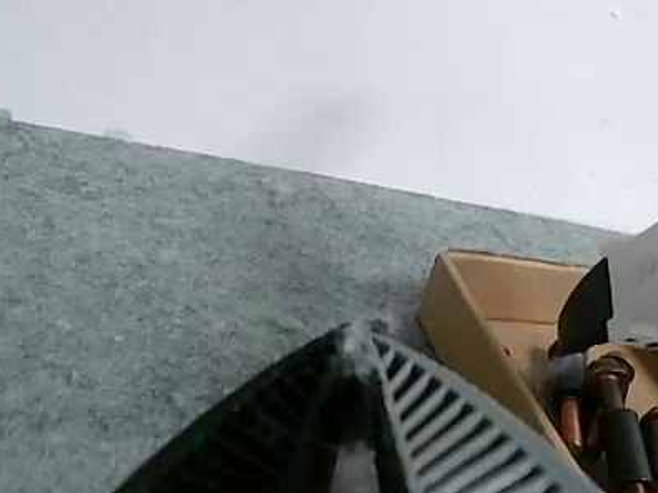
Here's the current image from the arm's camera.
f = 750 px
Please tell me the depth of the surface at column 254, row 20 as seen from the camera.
44.1 cm
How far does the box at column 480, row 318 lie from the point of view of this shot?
33.8 cm
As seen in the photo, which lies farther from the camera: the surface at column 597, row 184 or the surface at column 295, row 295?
The surface at column 597, row 184
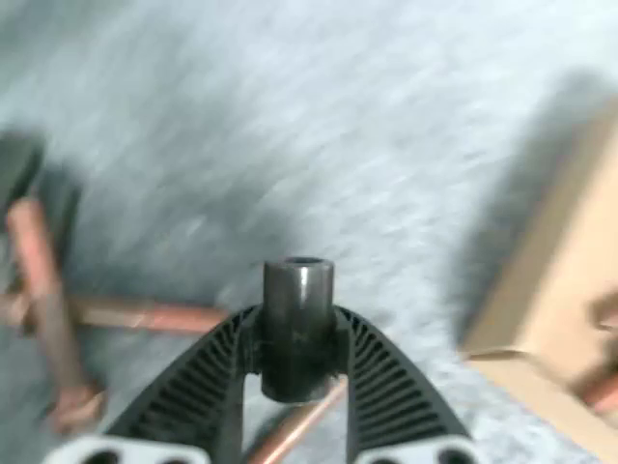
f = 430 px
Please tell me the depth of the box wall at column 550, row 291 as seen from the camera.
15.1 cm
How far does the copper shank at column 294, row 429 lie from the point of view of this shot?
15.7 cm
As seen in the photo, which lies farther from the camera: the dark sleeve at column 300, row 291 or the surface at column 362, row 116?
The surface at column 362, row 116
